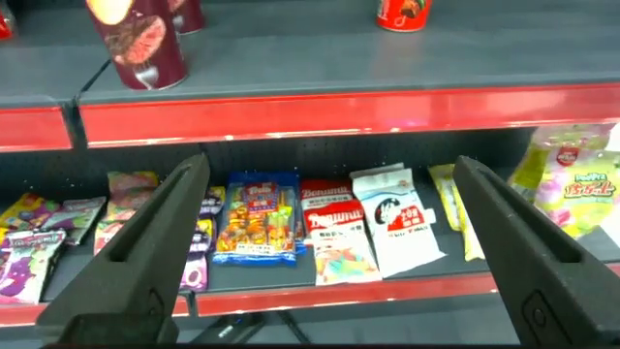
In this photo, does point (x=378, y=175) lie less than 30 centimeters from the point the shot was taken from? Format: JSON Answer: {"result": false}
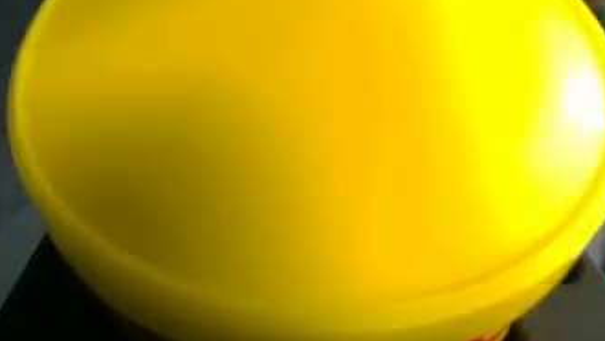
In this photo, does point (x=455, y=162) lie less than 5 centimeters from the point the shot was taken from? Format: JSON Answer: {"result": false}
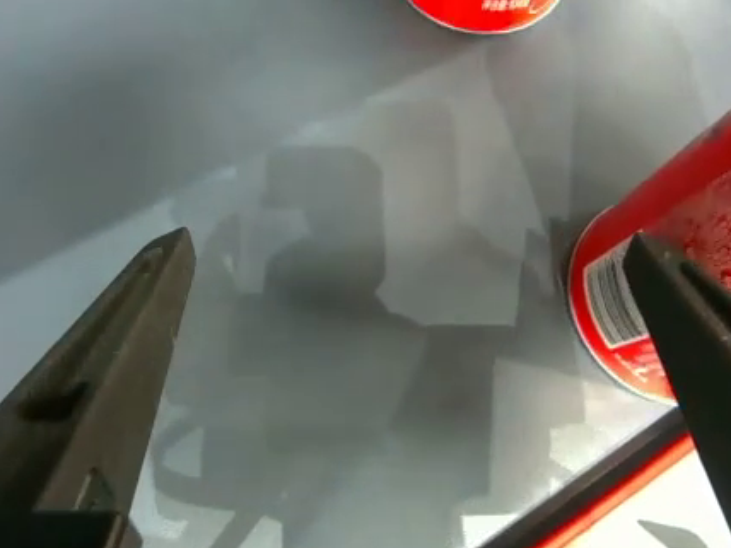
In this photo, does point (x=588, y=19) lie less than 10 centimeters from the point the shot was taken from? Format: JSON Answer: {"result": false}
